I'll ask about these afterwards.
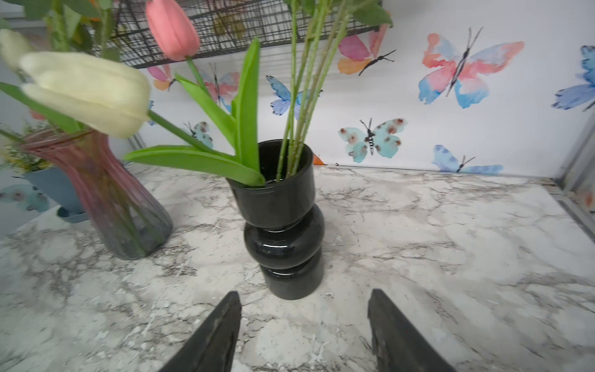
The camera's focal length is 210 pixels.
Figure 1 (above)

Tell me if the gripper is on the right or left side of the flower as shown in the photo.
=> Right
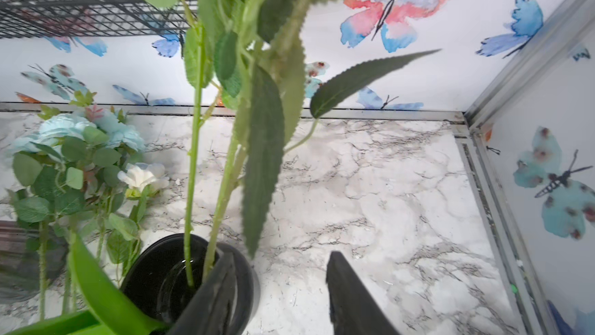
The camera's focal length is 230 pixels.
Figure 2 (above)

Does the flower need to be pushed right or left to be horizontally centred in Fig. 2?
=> Right
